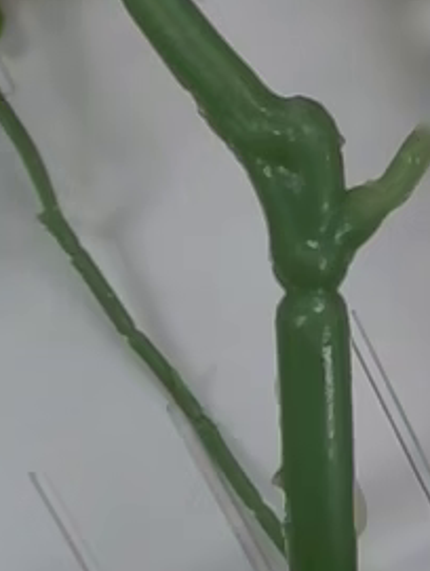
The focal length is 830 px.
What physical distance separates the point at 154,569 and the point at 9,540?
4.5 centimetres

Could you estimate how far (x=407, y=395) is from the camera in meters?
0.258

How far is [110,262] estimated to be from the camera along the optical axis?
25.2cm

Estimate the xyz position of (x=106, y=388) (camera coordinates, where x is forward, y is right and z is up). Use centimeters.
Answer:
(25.7, -3.2, -3.1)

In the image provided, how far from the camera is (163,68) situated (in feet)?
0.805

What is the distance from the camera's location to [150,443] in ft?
0.849

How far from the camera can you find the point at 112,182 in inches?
9.81

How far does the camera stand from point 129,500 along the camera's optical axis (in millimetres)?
261

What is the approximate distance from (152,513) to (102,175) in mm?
105

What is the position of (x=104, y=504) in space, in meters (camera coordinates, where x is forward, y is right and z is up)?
(0.261, -0.034, -0.067)

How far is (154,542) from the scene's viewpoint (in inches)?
10.34

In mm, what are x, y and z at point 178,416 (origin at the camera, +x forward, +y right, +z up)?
(258, -11, -40)

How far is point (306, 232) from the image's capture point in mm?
79

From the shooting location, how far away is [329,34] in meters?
0.245

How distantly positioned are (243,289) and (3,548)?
10.8 cm
